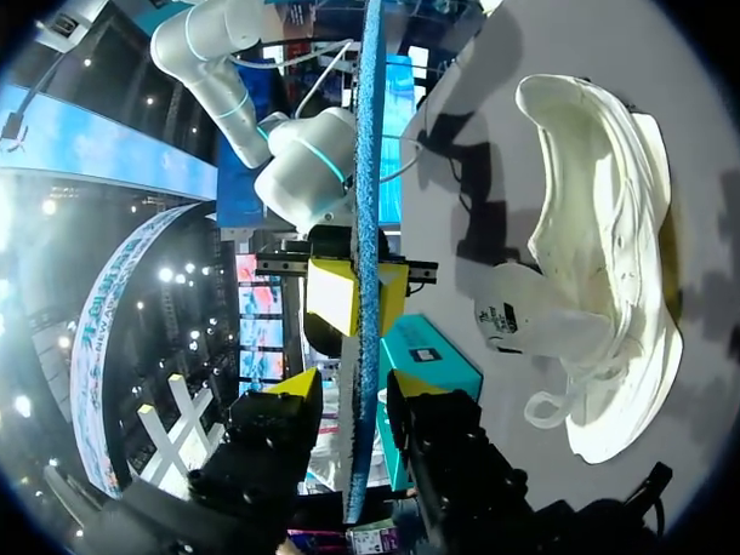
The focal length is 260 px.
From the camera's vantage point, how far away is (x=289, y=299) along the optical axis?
19.849 ft

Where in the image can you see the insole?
(365, 170)

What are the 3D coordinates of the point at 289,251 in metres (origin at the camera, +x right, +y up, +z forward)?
(-0.060, 0.019, 0.184)

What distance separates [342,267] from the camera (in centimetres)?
10.8

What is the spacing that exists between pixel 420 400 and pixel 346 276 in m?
0.05

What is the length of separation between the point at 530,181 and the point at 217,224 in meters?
2.41

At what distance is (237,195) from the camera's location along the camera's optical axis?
79.61 inches

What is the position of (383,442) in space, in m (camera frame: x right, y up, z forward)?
(0.037, -0.420, 0.555)

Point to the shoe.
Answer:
(605, 292)

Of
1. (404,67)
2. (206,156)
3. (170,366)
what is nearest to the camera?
(404,67)

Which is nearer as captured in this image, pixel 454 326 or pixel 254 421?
pixel 254 421

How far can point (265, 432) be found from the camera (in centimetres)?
6.5

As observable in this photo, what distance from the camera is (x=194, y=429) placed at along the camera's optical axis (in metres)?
3.69

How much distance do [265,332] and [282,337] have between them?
1.529ft

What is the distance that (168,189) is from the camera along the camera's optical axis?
3458 mm

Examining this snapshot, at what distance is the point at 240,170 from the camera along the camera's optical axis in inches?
78.32

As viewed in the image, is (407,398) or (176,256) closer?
(407,398)

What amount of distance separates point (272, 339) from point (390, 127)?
572.5cm

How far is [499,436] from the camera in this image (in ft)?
1.01
